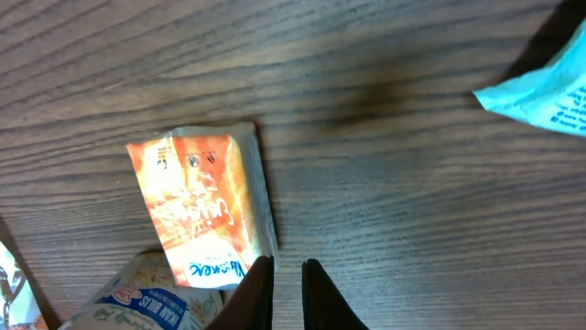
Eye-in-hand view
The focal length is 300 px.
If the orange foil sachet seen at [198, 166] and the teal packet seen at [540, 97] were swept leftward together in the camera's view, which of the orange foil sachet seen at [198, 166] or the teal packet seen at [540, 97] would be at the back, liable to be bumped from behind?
The teal packet.
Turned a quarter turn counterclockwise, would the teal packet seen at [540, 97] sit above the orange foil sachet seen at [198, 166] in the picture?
Yes.
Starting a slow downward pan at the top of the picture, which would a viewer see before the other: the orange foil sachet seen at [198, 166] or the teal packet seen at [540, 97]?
The teal packet.
